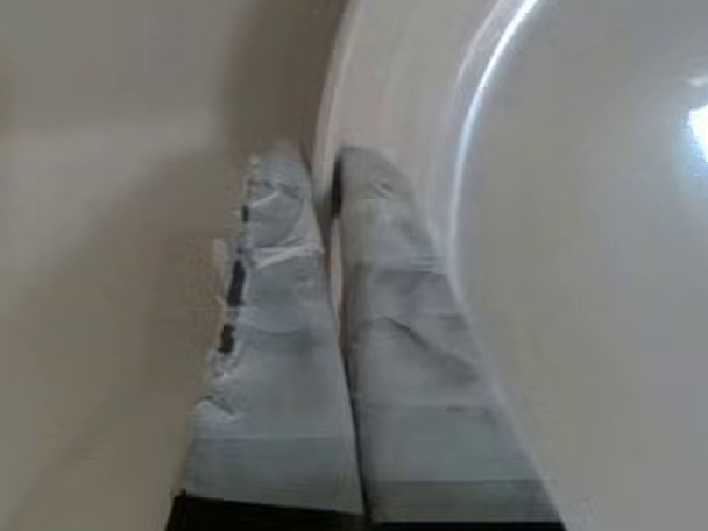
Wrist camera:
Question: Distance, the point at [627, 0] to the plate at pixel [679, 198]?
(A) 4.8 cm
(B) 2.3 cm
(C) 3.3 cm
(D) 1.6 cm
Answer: (A) 4.8 cm

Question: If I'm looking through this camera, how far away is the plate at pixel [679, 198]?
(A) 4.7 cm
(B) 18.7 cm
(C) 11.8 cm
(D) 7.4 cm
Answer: (B) 18.7 cm

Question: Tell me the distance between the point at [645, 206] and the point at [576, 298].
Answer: 2.7 cm.

